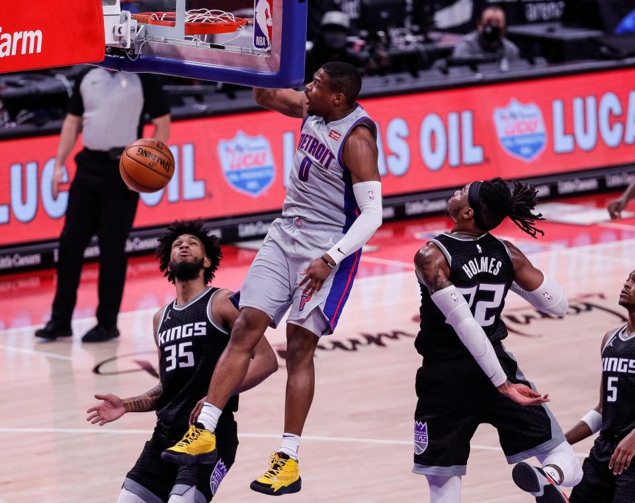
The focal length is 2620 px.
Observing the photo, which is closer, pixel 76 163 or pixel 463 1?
pixel 76 163

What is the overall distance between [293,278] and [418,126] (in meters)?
15.2

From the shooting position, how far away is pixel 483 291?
1234cm

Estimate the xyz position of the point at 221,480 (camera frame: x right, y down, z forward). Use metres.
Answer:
(-0.47, 1.11, 12.69)

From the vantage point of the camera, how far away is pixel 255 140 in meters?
26.7

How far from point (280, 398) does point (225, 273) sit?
250 inches

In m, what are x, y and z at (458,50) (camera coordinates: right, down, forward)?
(1.71, -2.44, 31.82)

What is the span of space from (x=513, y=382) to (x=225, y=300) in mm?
1603

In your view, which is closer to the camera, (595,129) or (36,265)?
(36,265)

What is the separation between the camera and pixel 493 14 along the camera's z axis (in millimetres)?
31845

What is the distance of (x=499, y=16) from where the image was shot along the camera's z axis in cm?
3187

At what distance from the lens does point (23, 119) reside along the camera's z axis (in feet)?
83.0

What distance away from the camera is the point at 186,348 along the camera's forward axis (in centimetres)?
1292

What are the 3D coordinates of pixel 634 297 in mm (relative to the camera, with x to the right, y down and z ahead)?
(1544, 224, 12744)

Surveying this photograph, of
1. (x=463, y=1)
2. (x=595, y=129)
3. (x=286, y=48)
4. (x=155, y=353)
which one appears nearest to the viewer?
(x=286, y=48)

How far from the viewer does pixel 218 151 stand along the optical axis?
86.2 feet

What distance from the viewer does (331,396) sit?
736 inches

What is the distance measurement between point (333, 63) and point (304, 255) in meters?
0.97

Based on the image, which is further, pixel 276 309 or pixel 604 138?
pixel 604 138

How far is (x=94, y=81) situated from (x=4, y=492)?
6.13 meters

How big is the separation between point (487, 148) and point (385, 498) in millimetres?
14575

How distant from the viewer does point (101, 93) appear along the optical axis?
20.6 metres

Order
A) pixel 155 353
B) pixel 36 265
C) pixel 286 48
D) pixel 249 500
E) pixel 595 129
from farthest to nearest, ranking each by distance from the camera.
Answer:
pixel 595 129, pixel 36 265, pixel 155 353, pixel 249 500, pixel 286 48
